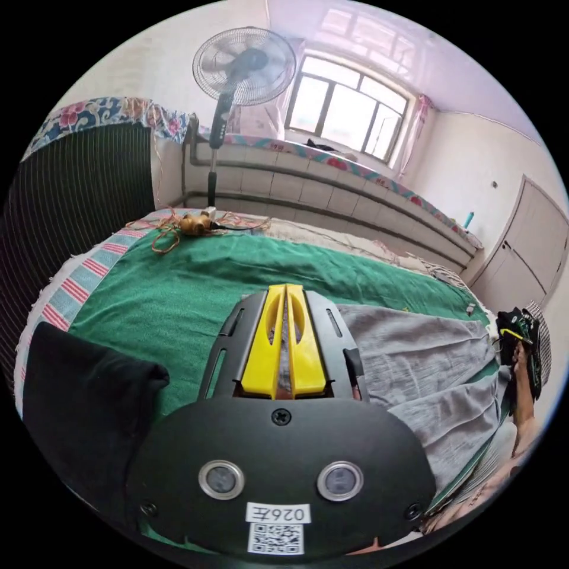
Q: Does point (x=328, y=288) appear deeper in the image than point (x=395, y=159)? Yes or no?
A: No
Q: farther from camera: point (x=360, y=232) or point (x=388, y=267)?
A: Point (x=360, y=232), I'd say.
Q: How far into the scene is point (x=225, y=198), counting from the camera? I need it in cm. Roughly is fine.
A: About 119 centimeters from the camera.
Q: Estimate depth: point (x=220, y=298). I need it in cm. Roughly is fine.
A: 36 centimeters or so.
